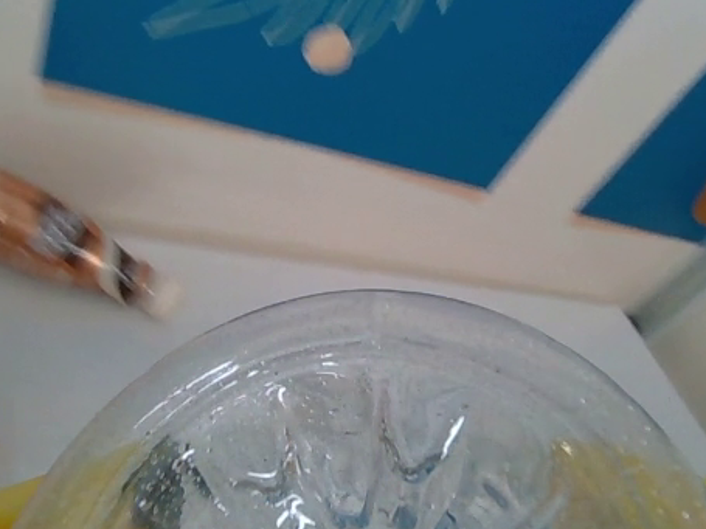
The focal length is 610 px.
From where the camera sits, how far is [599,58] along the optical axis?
526mm

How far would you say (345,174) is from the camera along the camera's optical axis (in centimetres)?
55.4

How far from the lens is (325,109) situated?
49.6 centimetres

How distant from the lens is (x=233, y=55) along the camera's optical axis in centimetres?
44.0

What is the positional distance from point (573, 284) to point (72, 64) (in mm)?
632

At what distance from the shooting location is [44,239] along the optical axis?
42.6 centimetres

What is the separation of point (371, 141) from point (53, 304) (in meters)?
0.29

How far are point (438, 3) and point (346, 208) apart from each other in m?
0.21

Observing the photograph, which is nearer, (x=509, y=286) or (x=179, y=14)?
(x=179, y=14)

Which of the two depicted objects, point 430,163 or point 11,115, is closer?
point 11,115

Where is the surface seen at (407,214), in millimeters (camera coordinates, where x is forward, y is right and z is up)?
(614, 54, 50)

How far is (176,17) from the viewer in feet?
1.34

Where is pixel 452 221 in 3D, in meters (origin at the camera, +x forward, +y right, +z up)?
(0.639, 0.104, 0.046)

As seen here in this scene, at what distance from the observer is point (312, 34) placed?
44.4 centimetres

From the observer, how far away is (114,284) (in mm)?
455

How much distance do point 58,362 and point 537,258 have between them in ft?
1.74

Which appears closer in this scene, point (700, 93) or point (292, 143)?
point (292, 143)

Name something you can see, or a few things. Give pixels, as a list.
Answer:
- clear bottle (371,483)
